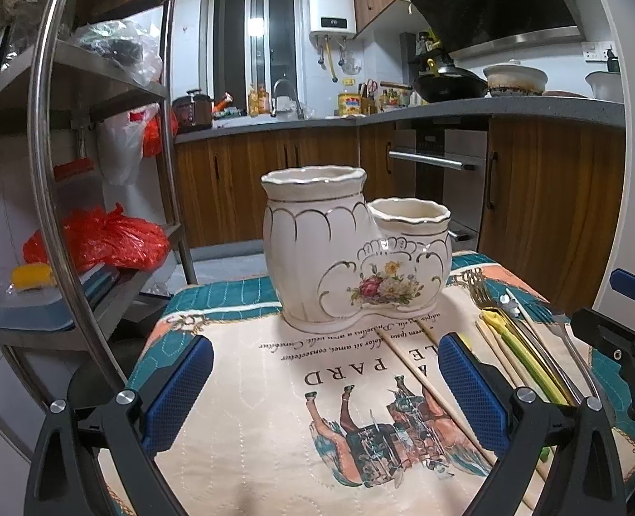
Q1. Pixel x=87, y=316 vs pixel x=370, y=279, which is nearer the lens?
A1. Pixel x=370, y=279.

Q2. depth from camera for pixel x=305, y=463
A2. 12.6 cm.

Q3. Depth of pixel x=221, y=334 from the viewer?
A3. 23.5 cm.

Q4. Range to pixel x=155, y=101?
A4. 61.3 cm.

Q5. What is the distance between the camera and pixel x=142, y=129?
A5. 72.9 cm.

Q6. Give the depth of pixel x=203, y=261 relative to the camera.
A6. 164.8 cm.

